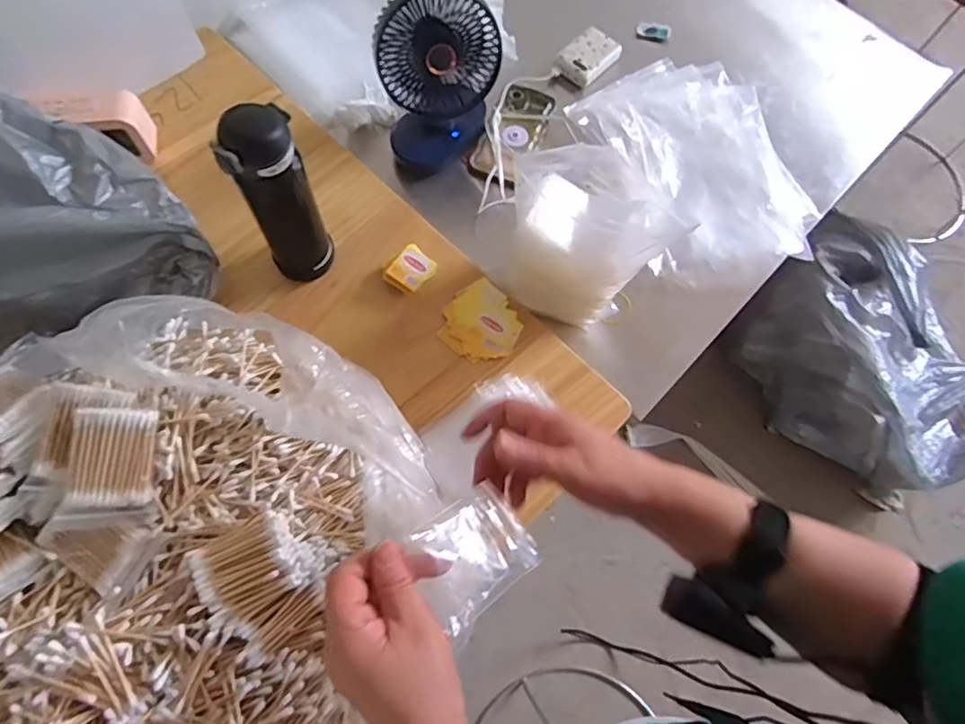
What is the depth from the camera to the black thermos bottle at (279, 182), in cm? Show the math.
Opposite edges: (240, 103), (302, 282)
Physical size across the line of sight ≈ 18.7 cm
Size in pixels = √((302 − 240)² + (282 − 103)²) = 189 px
Focal length ≈ 580 px
Depth = focal length × physical size ÷ size in pixels = 580 × 18.7 ÷ 189 = 57.4 cm
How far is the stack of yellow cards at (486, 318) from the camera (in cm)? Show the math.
Opposite edges: (453, 298), (511, 353)
Physical size across the line of sight ≈ 9.1 cm
Size in pixels = √((511 − 453)² + (353 − 298)²) = 80 px
Depth = focal length × physical size ÷ size in pixels = 580 × 9.1 ÷ 80 = 66.0 cm
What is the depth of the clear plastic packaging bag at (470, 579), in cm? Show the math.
Opposite edges: (425, 598), (524, 525)
Physical size across the line of sight ≈ 8.0 cm
Size in pixels = √((524 − 425)² + (598 − 525)²) = 123 px
Depth = focal length × physical size ÷ size in pixels = 580 × 8.0 ÷ 123 = 37.7 cm
